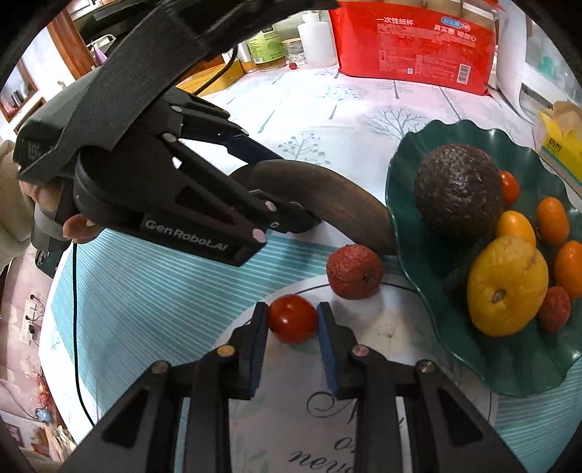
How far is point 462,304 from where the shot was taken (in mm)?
98

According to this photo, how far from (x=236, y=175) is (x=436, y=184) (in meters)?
0.139

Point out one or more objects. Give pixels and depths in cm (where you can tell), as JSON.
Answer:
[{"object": "cherry tomato", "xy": [293, 318], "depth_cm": 11.0}, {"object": "plate", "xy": [407, 261], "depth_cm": 10.6}, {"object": "avocado", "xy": [459, 189], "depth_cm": 8.7}, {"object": "yellow fruit", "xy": [507, 289]}, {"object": "red lychee", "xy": [355, 271], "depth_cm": 10.9}]

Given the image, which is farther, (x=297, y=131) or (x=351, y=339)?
(x=297, y=131)

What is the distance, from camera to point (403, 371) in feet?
0.221

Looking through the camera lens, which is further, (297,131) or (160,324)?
(297,131)

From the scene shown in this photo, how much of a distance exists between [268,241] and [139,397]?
0.130m

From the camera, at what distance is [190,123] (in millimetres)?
111

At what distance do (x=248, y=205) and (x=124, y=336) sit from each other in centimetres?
17.5

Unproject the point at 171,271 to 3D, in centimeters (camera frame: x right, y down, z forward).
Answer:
(-10.4, 1.8, 17.1)

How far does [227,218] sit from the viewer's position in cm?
8.6

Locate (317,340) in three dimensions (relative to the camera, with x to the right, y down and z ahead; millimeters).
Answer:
(15, 52, 122)

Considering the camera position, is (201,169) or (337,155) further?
(337,155)

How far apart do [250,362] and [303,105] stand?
0.296 metres

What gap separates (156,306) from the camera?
15.8 cm

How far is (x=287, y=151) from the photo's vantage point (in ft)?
0.680

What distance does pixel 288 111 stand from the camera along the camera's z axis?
251mm

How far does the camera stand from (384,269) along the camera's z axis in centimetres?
13.1
